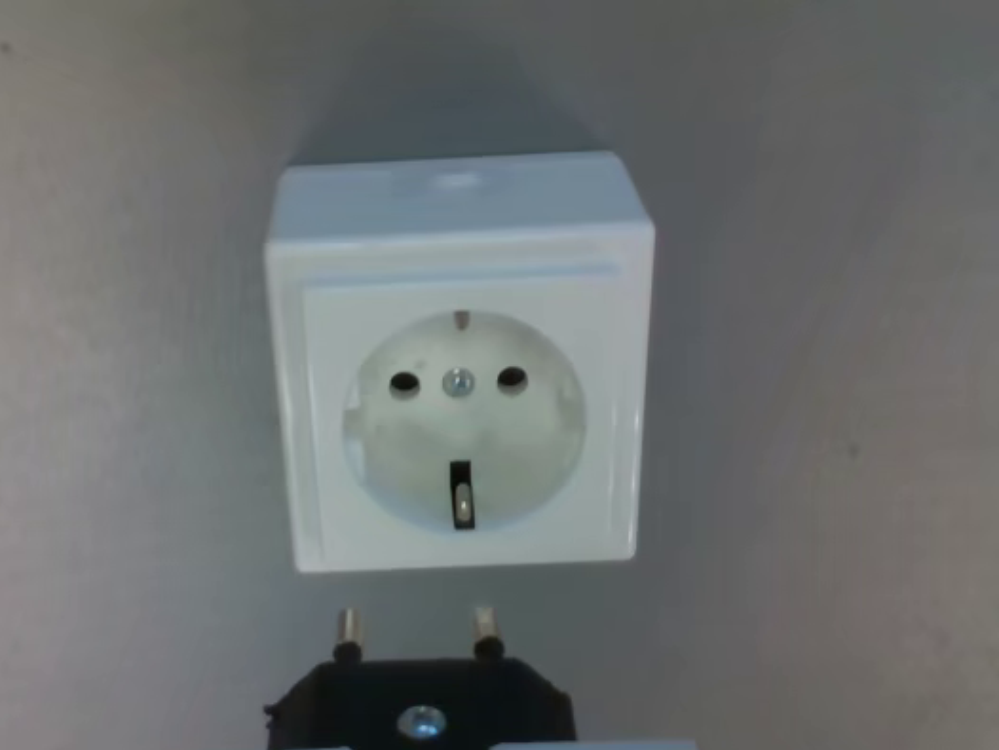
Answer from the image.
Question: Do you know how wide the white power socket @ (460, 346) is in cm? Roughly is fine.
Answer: 6 cm

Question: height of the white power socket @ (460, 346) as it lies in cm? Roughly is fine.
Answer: 5 cm

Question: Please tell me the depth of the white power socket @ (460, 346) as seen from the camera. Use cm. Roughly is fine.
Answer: 20 cm

